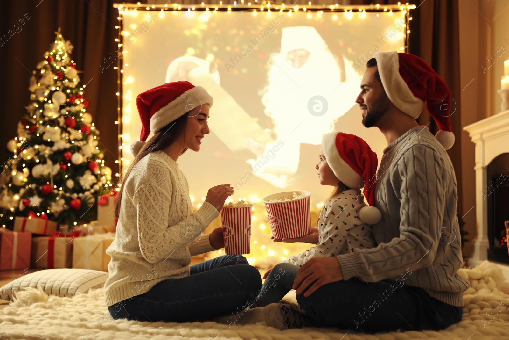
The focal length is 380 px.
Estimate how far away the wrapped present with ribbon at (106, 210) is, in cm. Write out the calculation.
Endpoints: (110, 193), (106, 232)
Physical span ≈ 36.9 cm
Apparent span = √((110 - 106)² + (232 - 193)²) = 39 px
Distance = focal length × physical span / apparent span = 380 × 36.9 / 39 = 359.5 cm
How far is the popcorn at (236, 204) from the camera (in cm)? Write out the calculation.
Endpoints: (223, 205), (252, 204)
Physical span ≈ 12.0 cm
Apparent span = √((252 - 223)² + (205 - 204)²) = 29 px
Distance = focal length × physical span / apparent span = 380 × 12.0 / 29 = 157.2 cm
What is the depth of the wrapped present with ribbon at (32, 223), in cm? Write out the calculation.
Endpoints: (14, 220), (56, 226)
Physical span ≈ 38.7 cm
Apparent span = √((56 - 14)² + (226 - 220)²) = 42 px
Distance = focal length × physical span / apparent span = 380 × 38.7 / 42 = 350.1 cm
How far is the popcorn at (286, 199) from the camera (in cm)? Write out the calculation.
Endpoints: (269, 202), (303, 193)
Physical span ≈ 15.4 cm
Apparent span = √((303 - 269)² + (202 - 193)²) = 35 px
Distance = focal length × physical span / apparent span = 380 × 15.4 / 35 = 167.2 cm
